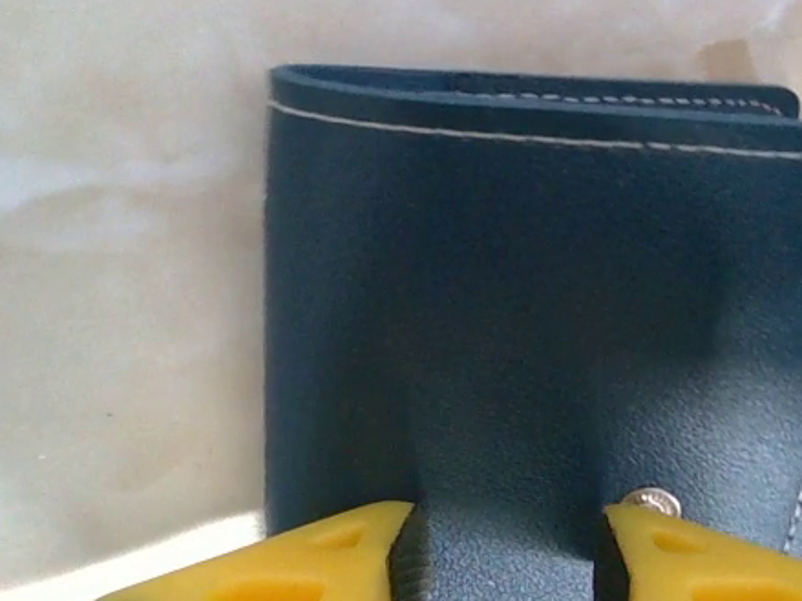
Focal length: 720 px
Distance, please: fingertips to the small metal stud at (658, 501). 2 centimetres
